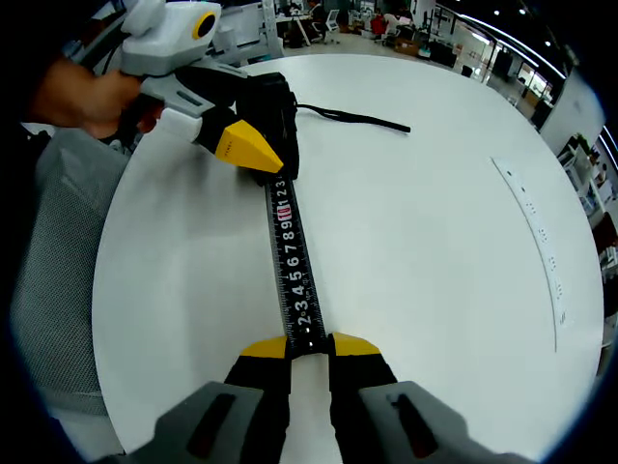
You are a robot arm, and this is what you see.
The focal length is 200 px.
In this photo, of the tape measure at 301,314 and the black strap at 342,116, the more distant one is the black strap.
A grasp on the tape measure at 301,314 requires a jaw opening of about 2 cm.
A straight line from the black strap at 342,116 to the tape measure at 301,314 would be 22 cm long.
